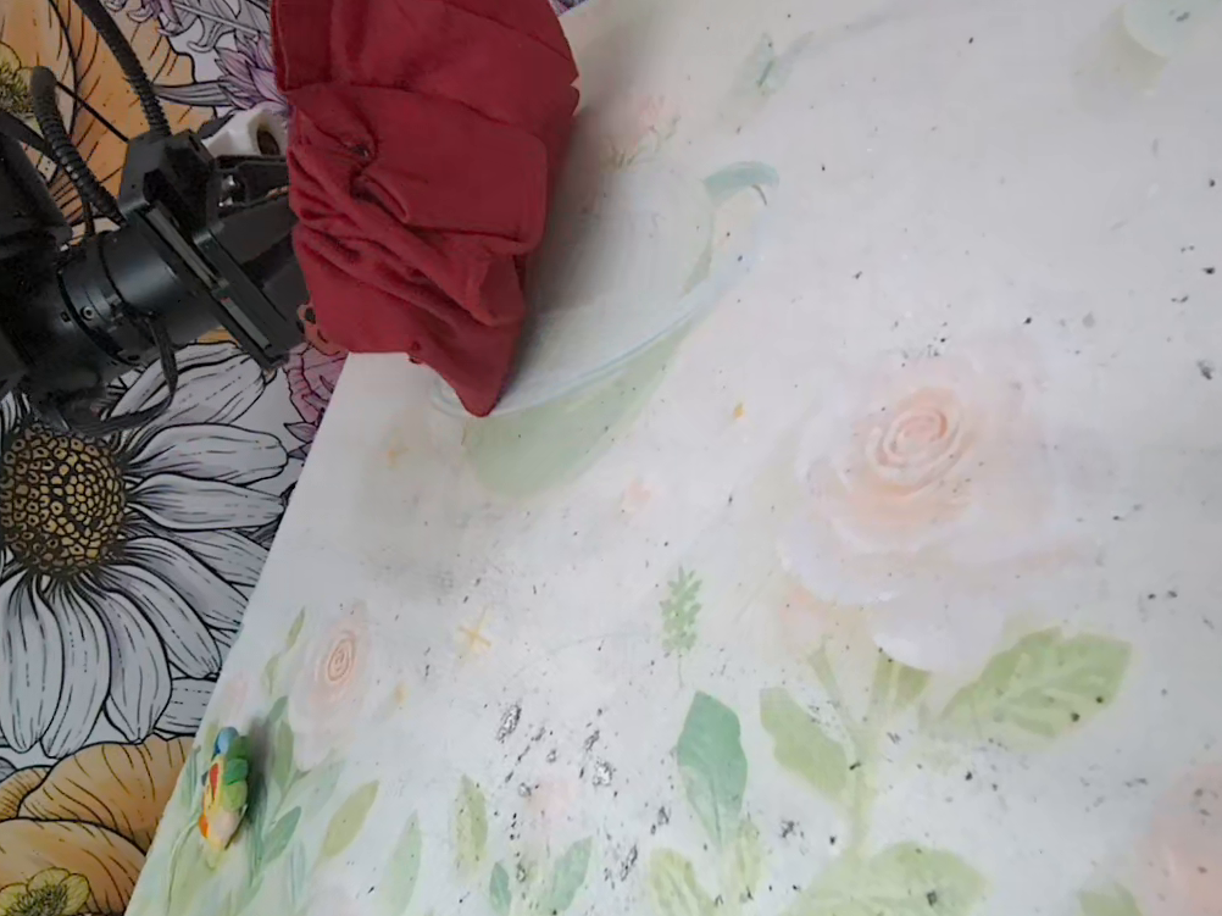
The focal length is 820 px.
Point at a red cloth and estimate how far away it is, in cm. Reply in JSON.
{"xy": [427, 70], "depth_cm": 42.7}
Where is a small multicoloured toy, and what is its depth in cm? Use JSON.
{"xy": [232, 750], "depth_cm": 51.9}
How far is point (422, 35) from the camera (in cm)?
42.2
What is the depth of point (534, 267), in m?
0.51
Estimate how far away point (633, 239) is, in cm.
44.4
